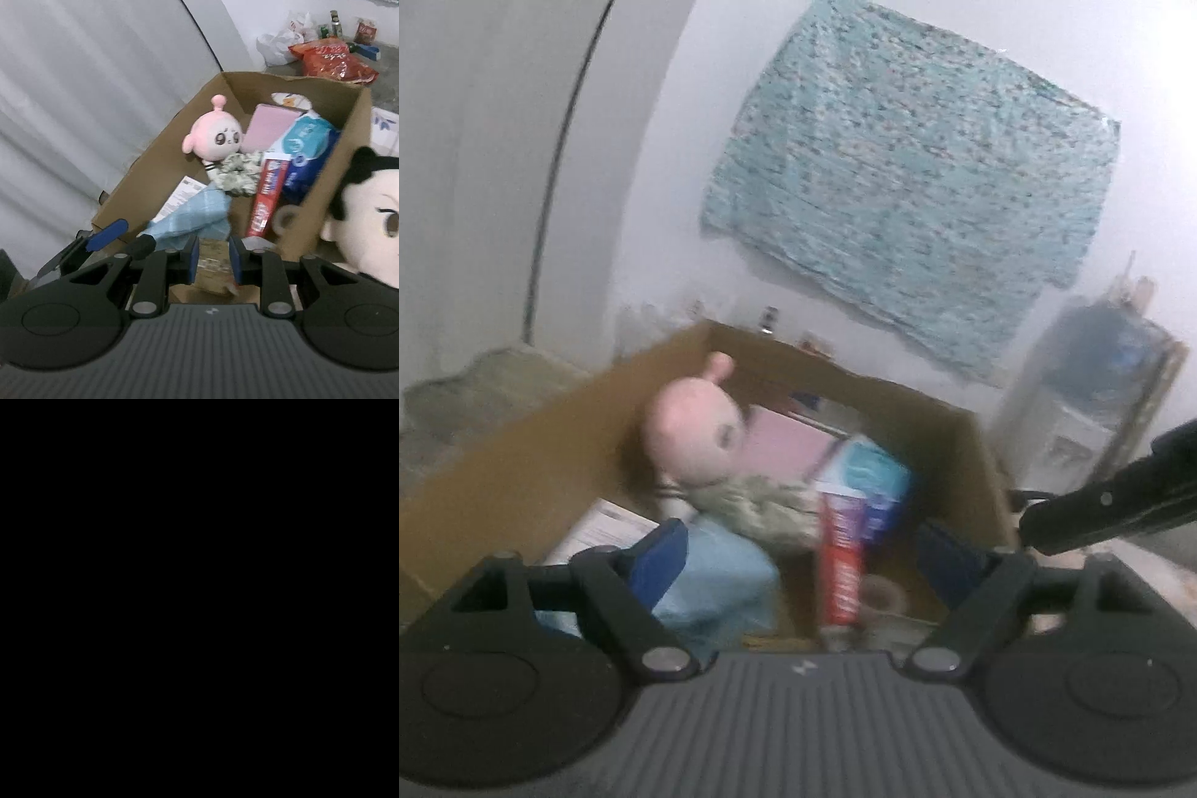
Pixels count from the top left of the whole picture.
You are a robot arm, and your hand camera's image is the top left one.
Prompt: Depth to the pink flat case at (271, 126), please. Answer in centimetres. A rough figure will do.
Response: 37 cm

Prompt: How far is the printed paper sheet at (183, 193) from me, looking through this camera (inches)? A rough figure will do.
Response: 17 in

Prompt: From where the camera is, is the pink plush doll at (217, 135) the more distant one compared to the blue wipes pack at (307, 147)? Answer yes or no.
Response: yes

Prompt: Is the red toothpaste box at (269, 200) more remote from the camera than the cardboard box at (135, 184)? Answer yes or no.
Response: no

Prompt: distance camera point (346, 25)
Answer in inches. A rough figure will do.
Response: 36 in

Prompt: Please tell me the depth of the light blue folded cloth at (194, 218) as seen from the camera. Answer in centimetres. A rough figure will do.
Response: 34 cm

